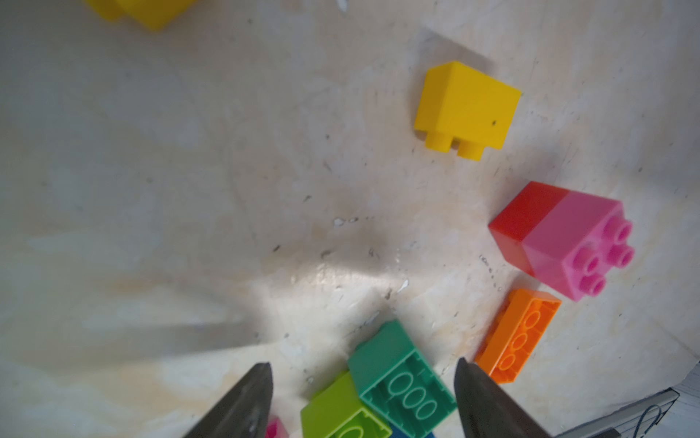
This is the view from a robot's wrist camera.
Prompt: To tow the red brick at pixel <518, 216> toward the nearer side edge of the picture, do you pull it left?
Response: No.

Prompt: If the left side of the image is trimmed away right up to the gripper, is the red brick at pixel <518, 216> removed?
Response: No.

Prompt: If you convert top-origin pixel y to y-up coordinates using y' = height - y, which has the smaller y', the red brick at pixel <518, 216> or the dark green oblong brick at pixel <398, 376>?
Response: The dark green oblong brick.

